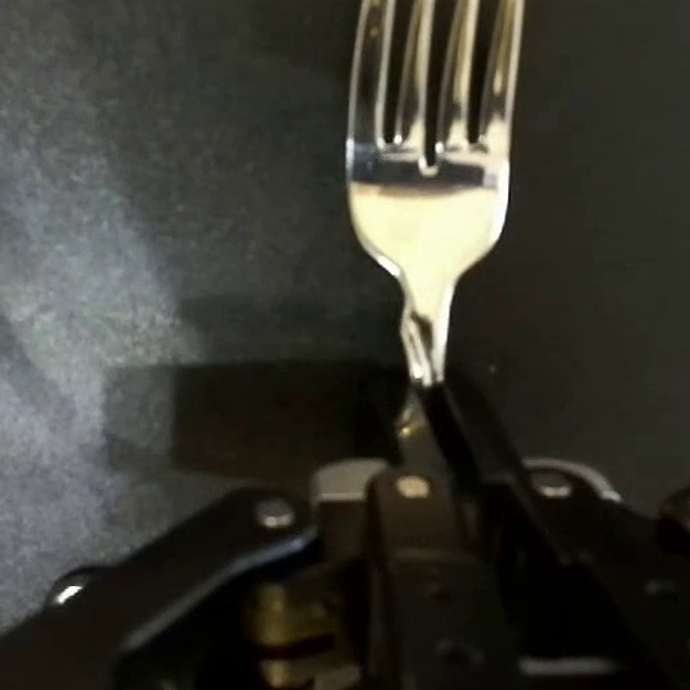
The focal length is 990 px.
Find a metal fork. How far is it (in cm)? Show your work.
Pixel: (430, 171)
Edges: (348, 139), (508, 152)
Size in pixels = sqrt((508 - 348)^2 + (152 - 139)^2) = 161 px
Real size ≈ 2.6 cm
Depth = focal length * real size / size in pixels = 990 * 2.6 / 161 = 16.0 cm
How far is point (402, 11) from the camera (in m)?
0.161
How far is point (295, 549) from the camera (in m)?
0.116
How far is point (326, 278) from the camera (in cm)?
17.0
